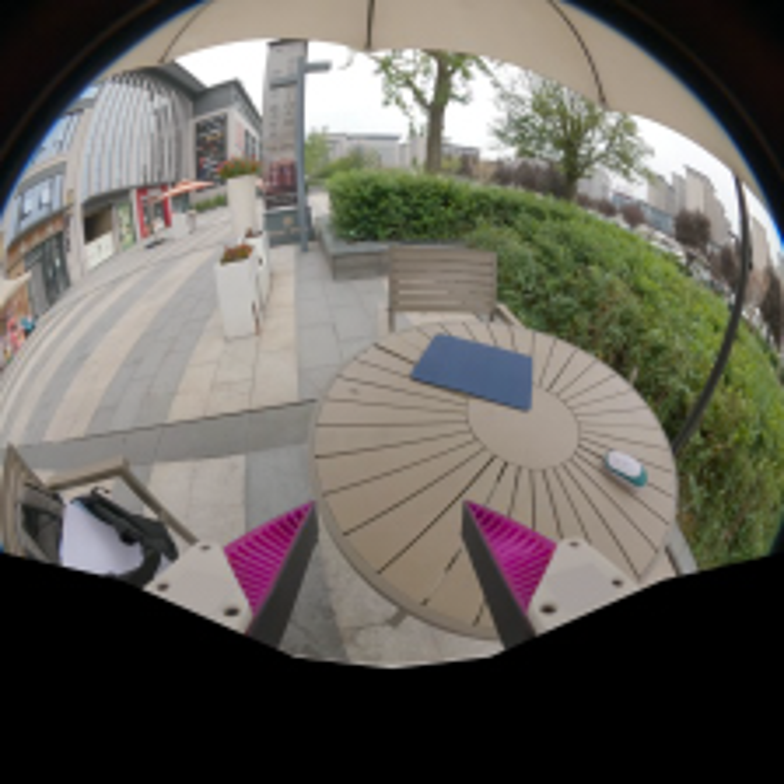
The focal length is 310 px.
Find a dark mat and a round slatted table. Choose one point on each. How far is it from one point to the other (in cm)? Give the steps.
Dark mat: at (474, 369), depth ≈ 66.6 cm
Round slatted table: at (421, 474), depth ≈ 45.4 cm
Gap in the image plane ≈ 22.3 cm
Depth gap = 66.6 - 45.4 = 21.2 cm
Distance = √(gap in the image plane² + depth gap²) = √(22.3² + 21.2²) = 30.8 cm
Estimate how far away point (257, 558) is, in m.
0.097
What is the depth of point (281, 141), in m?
3.314
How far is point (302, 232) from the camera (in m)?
4.151
